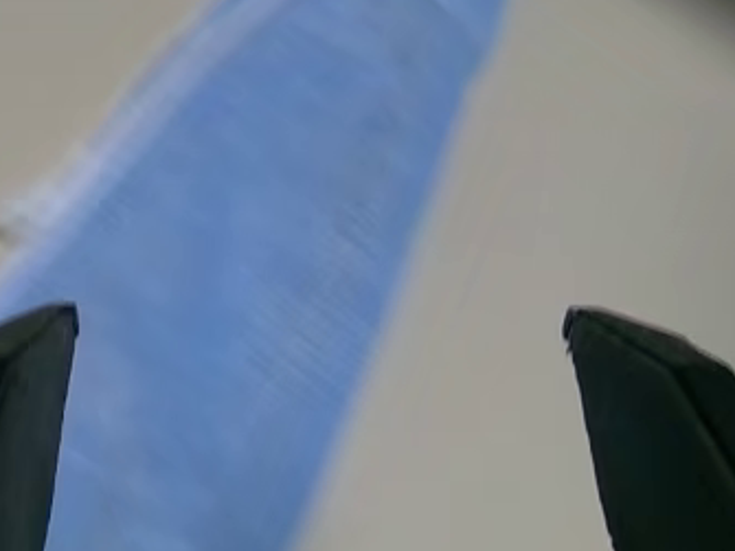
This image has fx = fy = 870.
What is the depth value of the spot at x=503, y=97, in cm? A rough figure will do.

36 centimeters

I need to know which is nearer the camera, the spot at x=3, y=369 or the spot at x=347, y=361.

the spot at x=3, y=369

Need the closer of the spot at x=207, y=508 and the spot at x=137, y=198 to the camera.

the spot at x=207, y=508

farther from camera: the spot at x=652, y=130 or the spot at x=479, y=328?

the spot at x=652, y=130

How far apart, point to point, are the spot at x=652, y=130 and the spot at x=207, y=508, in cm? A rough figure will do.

25 centimeters

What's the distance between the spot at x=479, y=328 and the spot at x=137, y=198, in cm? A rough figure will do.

12 centimeters

